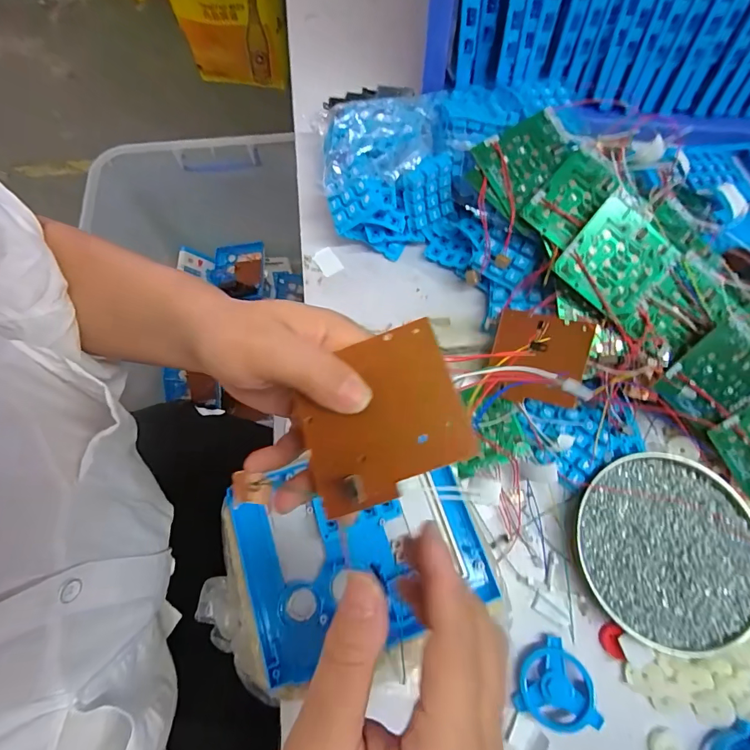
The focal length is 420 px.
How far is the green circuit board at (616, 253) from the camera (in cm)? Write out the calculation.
Opposite edges: (649, 212), (579, 294)
Real size: about 8.1 cm
Size in the image = sqrt((649 - 579)^2 + (294 - 212)^2) = 108 px
Distance from the camera = focal length * real size / size in the image = 420 * 8.1 / 108 = 31.5 cm
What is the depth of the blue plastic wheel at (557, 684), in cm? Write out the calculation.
Opposite edges: (557, 636), (557, 733)
Real size: about 6.8 cm
Size in the image = 733 - 636 = 97 px
Distance from the camera = focal length * real size / size in the image = 420 * 6.8 / 97 = 29.4 cm
